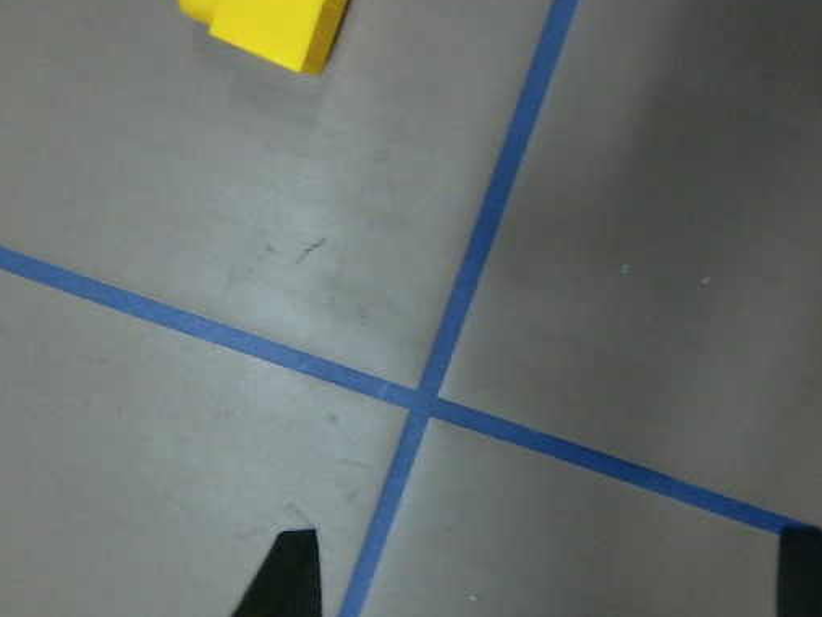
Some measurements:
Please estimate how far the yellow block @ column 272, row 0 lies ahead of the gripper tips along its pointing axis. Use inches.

5.4 in

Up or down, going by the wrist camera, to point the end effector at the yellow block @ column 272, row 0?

Up

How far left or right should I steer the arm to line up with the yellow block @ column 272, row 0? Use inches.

Left by 3.8 in

